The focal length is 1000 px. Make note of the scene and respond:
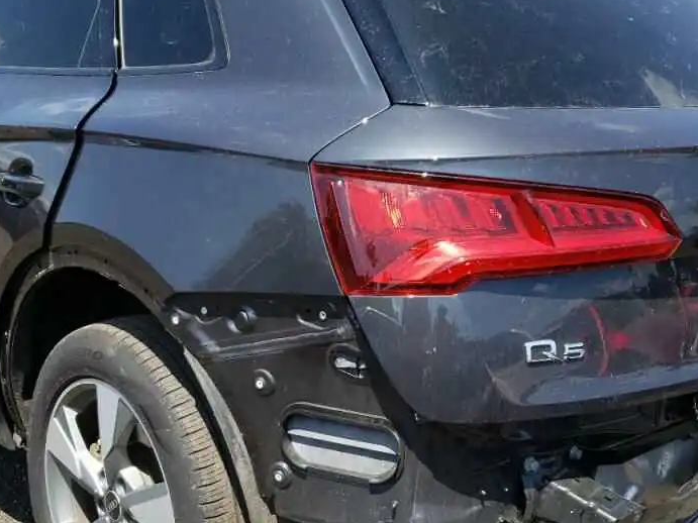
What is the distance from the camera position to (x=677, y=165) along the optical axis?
6.32ft

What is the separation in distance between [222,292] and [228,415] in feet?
0.86

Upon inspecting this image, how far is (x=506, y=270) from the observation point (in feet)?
5.66

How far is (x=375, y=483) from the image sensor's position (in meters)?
1.80

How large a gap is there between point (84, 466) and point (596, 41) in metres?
1.54

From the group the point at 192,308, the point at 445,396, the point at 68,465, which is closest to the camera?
the point at 445,396

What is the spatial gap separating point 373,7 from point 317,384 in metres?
0.76

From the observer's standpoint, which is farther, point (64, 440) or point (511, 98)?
point (64, 440)

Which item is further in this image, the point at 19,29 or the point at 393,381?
the point at 19,29

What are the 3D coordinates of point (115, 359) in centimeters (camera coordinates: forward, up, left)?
(220, -22, 52)

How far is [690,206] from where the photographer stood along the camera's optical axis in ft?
6.28

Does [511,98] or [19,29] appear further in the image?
[19,29]

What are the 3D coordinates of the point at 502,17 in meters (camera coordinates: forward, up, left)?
(2.11, 0.50, -0.31)

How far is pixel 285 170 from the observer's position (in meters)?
1.86

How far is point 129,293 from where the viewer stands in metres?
2.28

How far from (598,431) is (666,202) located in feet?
1.45

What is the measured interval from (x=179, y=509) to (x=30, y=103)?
3.64 ft

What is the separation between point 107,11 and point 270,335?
3.68 ft

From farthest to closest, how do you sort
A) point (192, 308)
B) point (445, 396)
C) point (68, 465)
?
point (68, 465) > point (192, 308) > point (445, 396)

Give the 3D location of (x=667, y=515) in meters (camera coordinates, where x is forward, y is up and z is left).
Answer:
(2.05, -0.52, -0.65)

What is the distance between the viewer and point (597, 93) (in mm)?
2074

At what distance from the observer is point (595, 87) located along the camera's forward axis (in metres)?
2.09

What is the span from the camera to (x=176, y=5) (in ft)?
7.73
